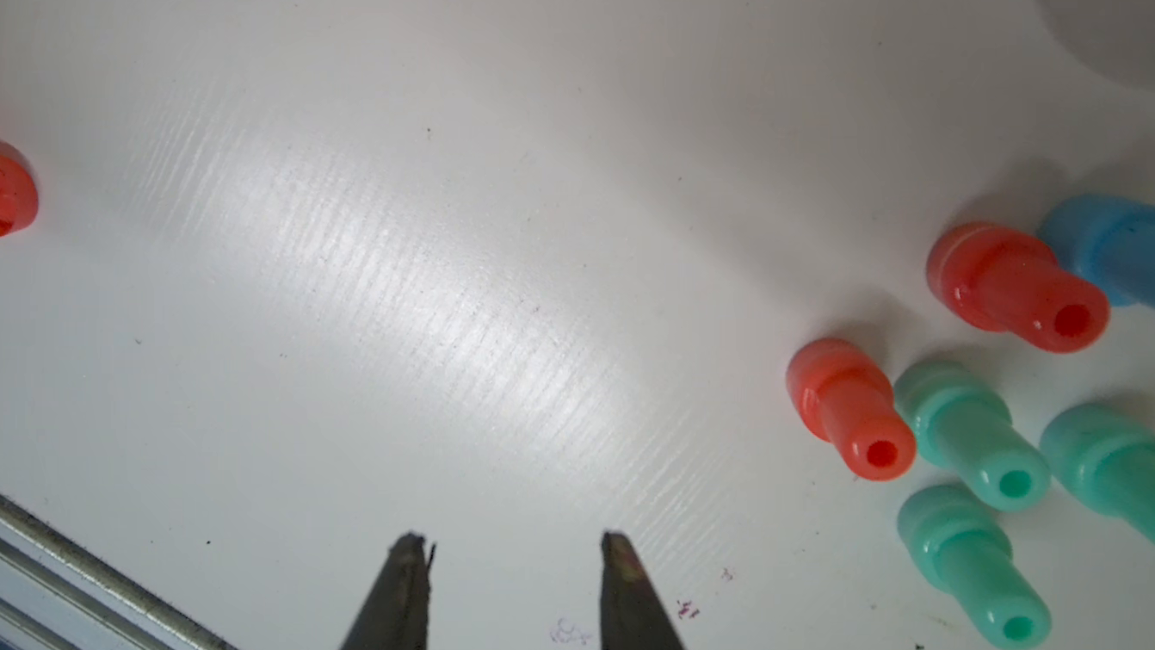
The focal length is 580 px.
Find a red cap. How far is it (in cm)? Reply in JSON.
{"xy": [995, 275], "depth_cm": 15.0}
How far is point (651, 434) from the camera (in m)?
0.197
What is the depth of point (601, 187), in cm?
17.8
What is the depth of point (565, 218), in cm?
18.2
